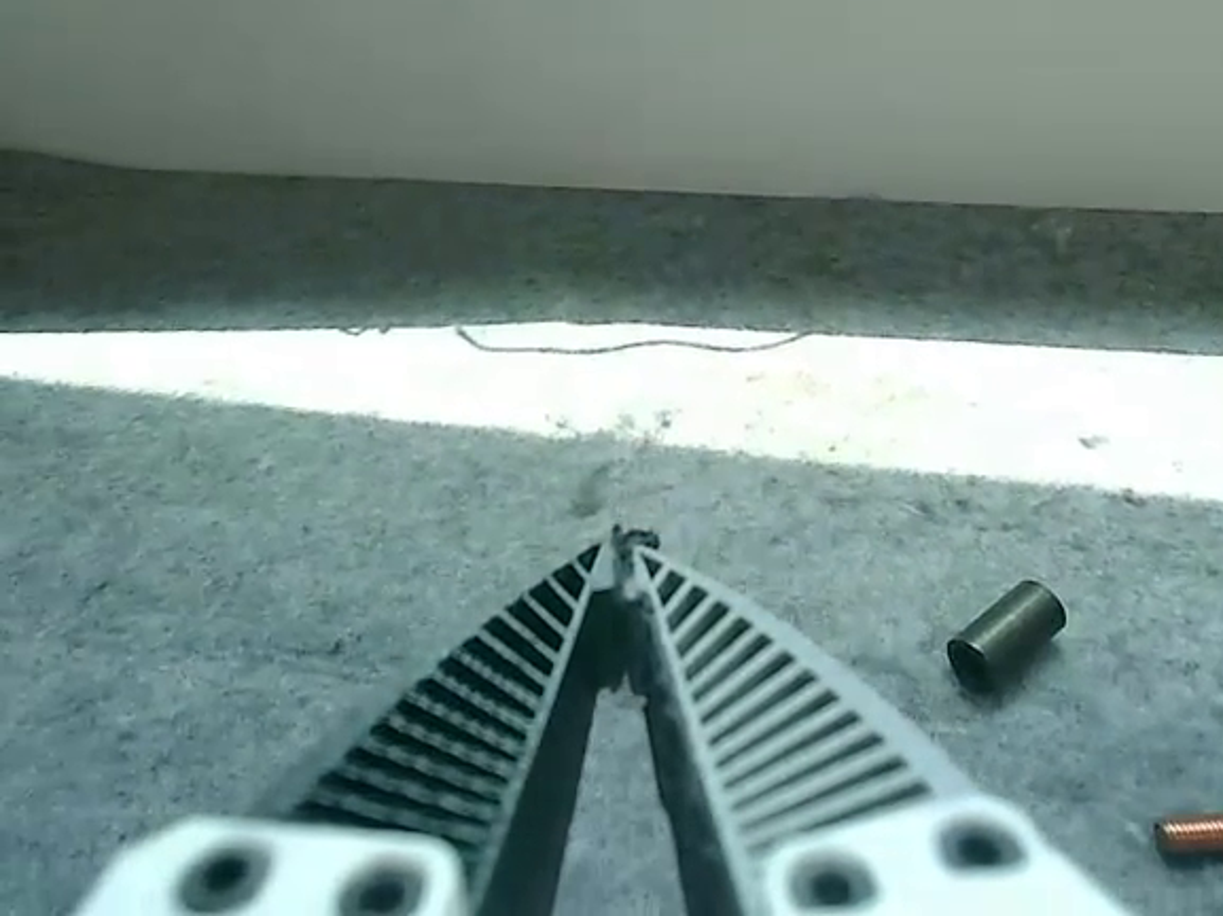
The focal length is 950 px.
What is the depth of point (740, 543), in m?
0.32
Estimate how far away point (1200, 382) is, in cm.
38.1
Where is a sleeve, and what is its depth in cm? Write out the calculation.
Pixel: (1005, 637)
Edges: (960, 683), (1052, 591)
Size in pixels = √((1052 - 960)² + (683 - 591)²) = 130 px
Actual size ≈ 3.9 cm
Depth = focal length · actual size / size in pixels = 950 · 3.9 / 130 = 28.5 cm
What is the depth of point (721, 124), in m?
0.48
